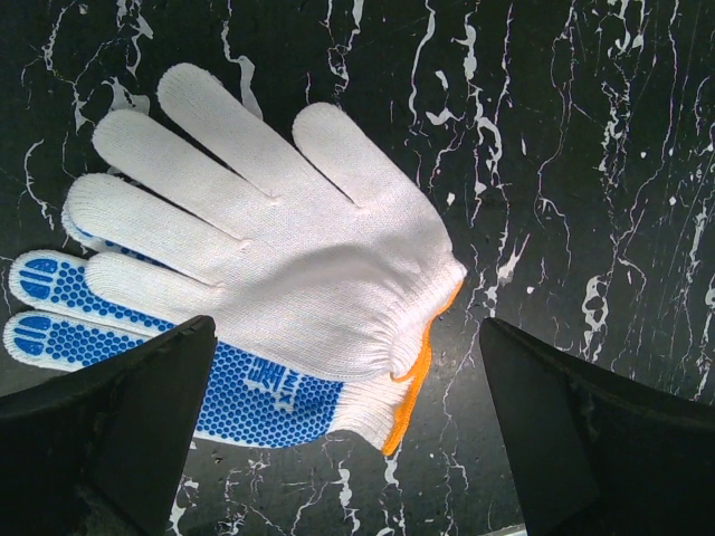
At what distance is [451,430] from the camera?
11.97 inches

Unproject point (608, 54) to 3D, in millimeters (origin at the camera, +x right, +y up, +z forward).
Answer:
(167, 140, 278)

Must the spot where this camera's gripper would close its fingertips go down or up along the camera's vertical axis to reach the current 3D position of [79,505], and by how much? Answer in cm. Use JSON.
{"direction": "down", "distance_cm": 2.3}

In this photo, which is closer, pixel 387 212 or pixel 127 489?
pixel 127 489

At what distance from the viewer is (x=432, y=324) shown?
280mm

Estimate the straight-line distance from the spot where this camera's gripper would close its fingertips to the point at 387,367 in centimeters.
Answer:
8.0

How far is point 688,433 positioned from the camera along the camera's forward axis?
5.8 cm

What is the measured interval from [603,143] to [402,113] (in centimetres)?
14.9

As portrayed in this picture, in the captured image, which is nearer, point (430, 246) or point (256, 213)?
point (256, 213)

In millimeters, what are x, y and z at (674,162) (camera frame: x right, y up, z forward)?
(237, 80, 316)

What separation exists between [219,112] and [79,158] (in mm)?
68

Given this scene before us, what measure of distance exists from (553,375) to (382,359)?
12.7 cm

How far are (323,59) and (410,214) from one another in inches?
3.69

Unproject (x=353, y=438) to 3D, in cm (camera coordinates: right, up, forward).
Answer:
(0.3, -10.7, 28.0)

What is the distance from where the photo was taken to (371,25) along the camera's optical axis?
0.229 m

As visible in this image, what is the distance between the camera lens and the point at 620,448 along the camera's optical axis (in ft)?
0.238

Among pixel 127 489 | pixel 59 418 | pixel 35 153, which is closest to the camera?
pixel 59 418

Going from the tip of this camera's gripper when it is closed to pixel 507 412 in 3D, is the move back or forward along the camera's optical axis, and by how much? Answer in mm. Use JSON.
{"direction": "back", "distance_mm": 25}

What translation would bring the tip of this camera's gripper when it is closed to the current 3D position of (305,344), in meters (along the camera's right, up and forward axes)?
(-0.021, -0.017, 0.066)

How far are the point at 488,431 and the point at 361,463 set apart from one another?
3.85 inches

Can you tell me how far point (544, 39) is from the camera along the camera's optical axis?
26.2 centimetres

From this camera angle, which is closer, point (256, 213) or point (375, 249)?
point (256, 213)

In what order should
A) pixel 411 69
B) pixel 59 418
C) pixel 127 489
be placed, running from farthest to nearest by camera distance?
pixel 411 69, pixel 127 489, pixel 59 418

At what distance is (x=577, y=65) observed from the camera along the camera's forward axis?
27.3 centimetres

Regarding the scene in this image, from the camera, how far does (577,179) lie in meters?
0.291

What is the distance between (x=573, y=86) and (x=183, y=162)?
241mm

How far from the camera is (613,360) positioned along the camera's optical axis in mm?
339
